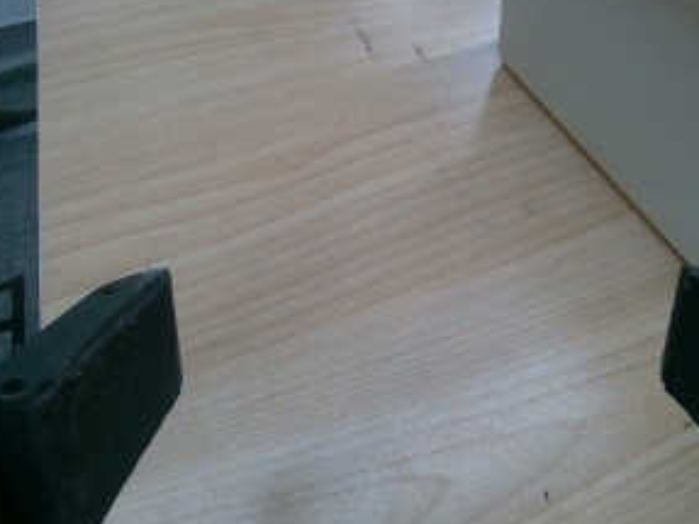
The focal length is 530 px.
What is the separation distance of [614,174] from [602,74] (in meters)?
0.036

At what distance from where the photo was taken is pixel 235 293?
17.9 cm

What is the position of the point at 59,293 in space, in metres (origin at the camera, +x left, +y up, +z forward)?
(0.099, -0.011, 0.182)

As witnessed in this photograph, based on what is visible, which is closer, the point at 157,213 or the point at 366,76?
the point at 157,213

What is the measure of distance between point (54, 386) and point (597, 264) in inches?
6.43

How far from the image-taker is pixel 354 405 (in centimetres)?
15.4

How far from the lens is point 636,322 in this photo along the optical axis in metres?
0.162

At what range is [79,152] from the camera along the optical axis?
222 mm

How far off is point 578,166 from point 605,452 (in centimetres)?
10.7

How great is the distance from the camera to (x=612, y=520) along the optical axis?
0.132 meters

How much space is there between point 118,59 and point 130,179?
8.3 centimetres

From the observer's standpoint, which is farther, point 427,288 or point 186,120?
point 186,120

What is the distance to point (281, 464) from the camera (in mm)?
147

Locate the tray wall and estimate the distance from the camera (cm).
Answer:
[627, 123], 17.1 cm

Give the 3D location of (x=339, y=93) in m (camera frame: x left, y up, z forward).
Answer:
(0.004, 0.074, 0.233)

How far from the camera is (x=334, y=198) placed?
200mm

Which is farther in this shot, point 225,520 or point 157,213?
point 157,213

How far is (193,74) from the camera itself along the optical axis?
24.7 cm
